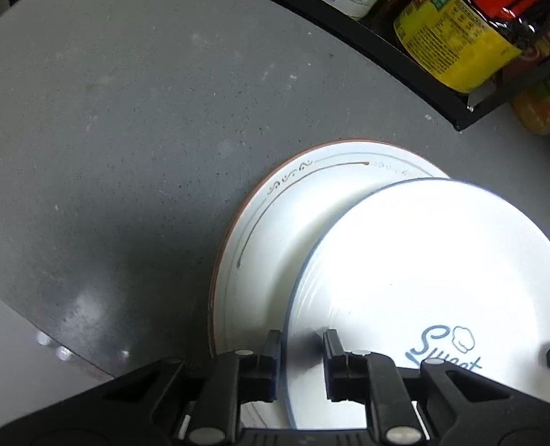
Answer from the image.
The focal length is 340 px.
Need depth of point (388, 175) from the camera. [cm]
19.0 centimeters.
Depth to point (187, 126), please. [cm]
19.4 centimeters.
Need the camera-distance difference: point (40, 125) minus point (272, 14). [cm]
-7.5 centimeters.
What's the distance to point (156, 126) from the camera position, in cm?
18.8 centimeters.
